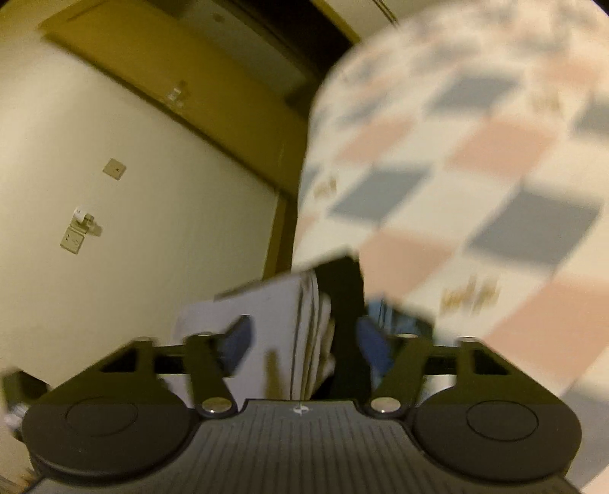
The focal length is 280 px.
depth order the spot at pixel 173,36 vs the spot at pixel 87,251 - farther: The spot at pixel 173,36.
the spot at pixel 277,173 distance from viewpoint: 159.4 cm.
Distance (the spot at pixel 173,36, the spot at pixel 277,173): 114.9 cm.
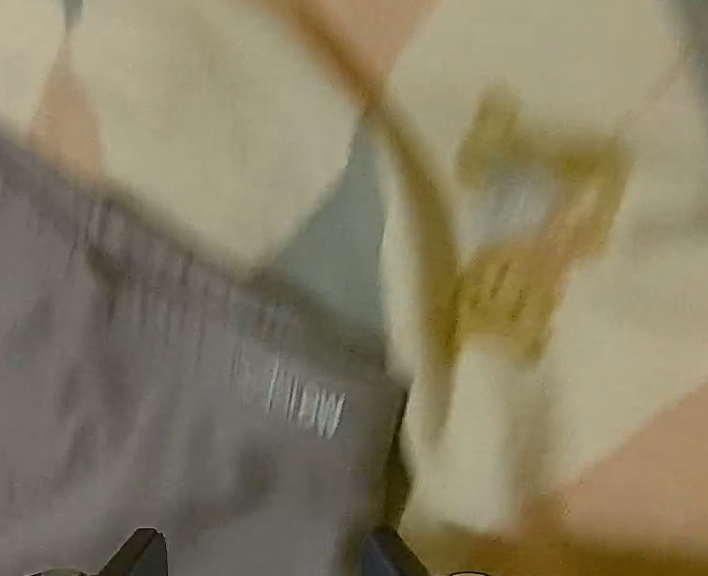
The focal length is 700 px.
depth order the spot at pixel 564,536 vs the spot at pixel 210,499 - farther: The spot at pixel 210,499.
the spot at pixel 95,242 distance from viewpoint: 26.3 cm.
Distance (the spot at pixel 222,260, the spot at pixel 366,108): 7.1 cm.
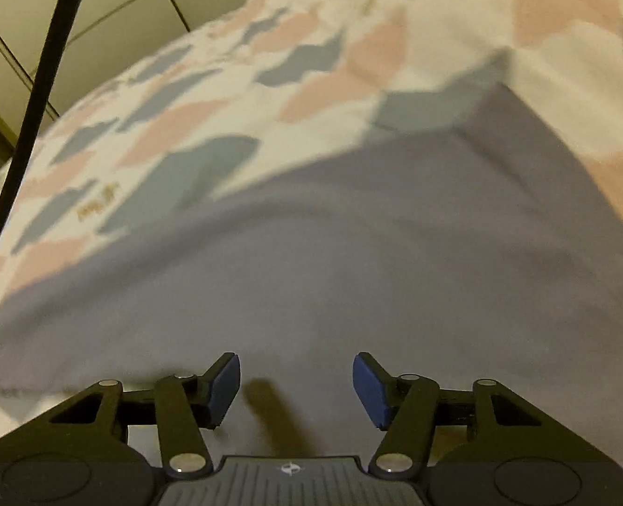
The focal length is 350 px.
depth order the spot at pixel 183,84 vs the spot at pixel 423,311 - farther: The spot at pixel 183,84.
the spot at pixel 587,264 distance from viewpoint: 15.8 cm.
Distance (the spot at pixel 460,187, the spot at pixel 185,188): 24.4 cm.
